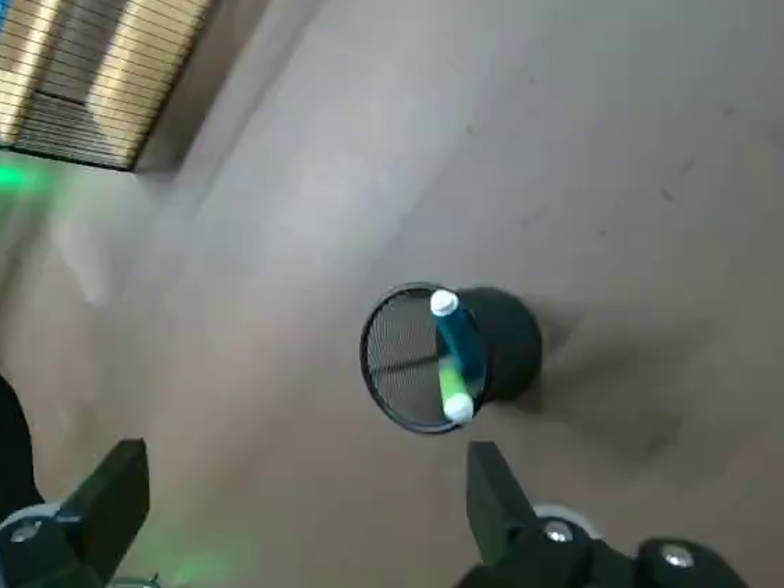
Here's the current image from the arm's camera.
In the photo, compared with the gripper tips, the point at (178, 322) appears higher.
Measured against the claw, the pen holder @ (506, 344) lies right.
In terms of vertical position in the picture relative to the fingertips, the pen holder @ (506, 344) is further up.
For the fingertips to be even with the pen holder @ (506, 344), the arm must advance 17.7 centimetres.
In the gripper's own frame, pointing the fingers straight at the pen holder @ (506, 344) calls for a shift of 11.1 centimetres right and 2.1 centimetres down.
